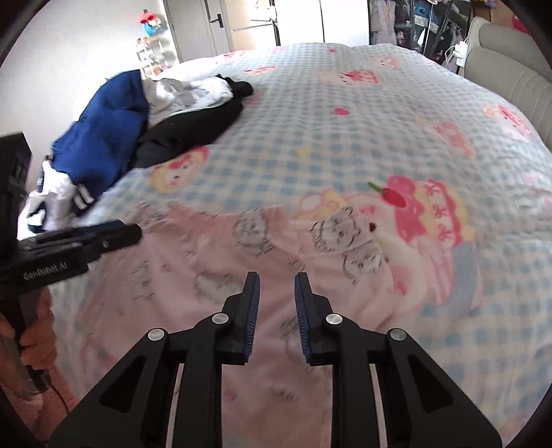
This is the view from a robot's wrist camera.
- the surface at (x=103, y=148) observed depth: 26.4 cm
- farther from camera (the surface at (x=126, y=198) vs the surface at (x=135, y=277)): the surface at (x=126, y=198)
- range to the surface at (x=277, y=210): 18.7 cm
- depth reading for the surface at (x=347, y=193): 21.3 cm
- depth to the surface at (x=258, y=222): 18.0 cm
